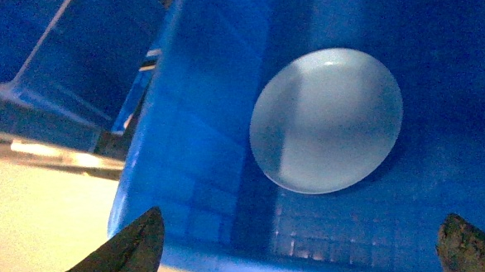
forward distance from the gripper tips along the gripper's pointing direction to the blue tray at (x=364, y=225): 175 millimeters
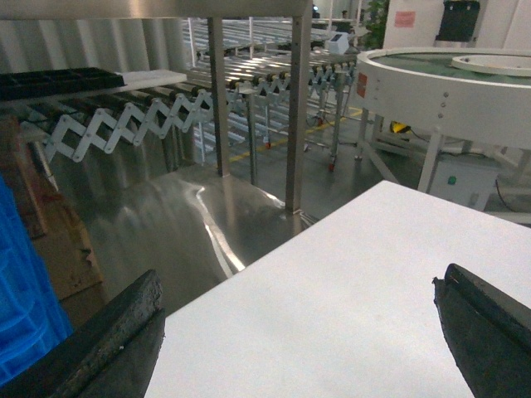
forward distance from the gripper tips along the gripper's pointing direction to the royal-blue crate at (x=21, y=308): 145 millimeters
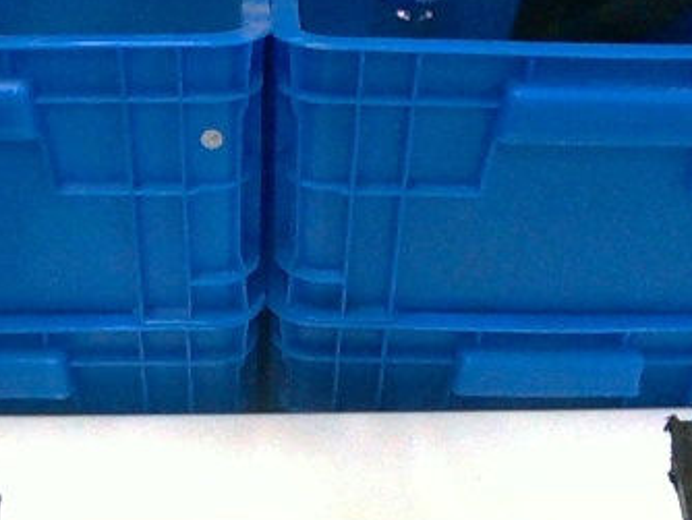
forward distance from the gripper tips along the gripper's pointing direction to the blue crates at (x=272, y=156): 331 millimeters
